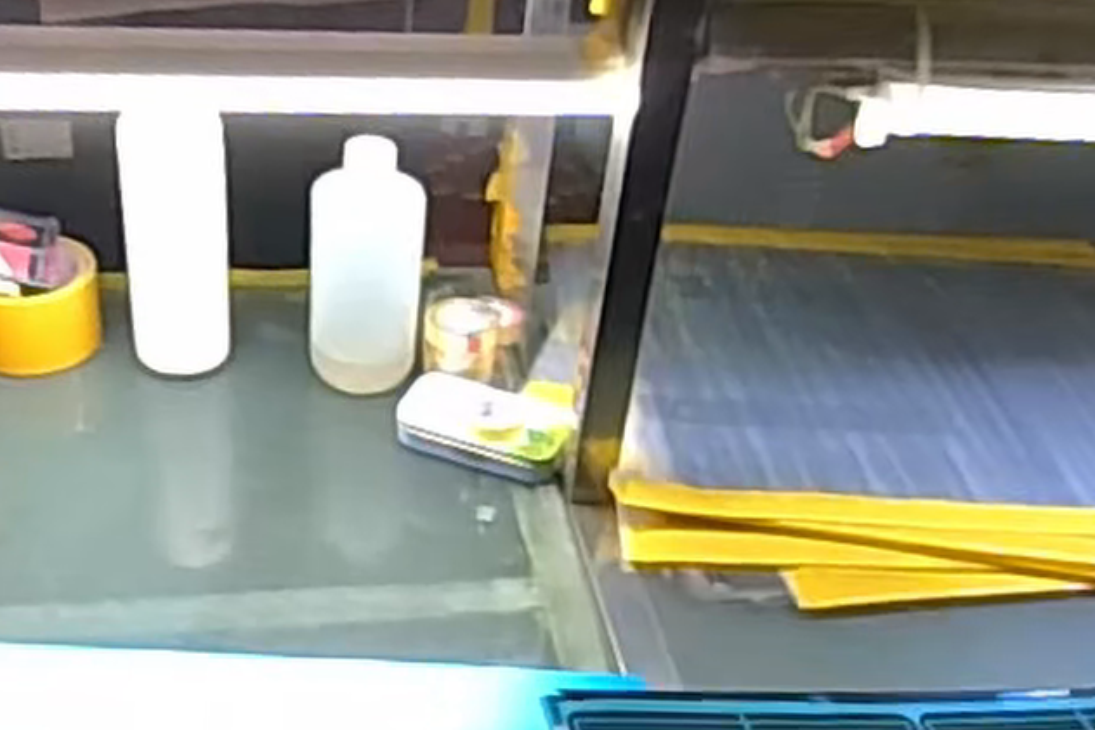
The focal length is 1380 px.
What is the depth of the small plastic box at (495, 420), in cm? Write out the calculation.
Endpoints: (398, 401), (566, 451)
Actual size ≈ 11.6 cm
Size in the image = √((566 − 398)² + (451 − 401)²) = 175 px
Distance from the camera = focal length × actual size ÷ size in the image = 1380 × 11.6 ÷ 175 = 91.5 cm
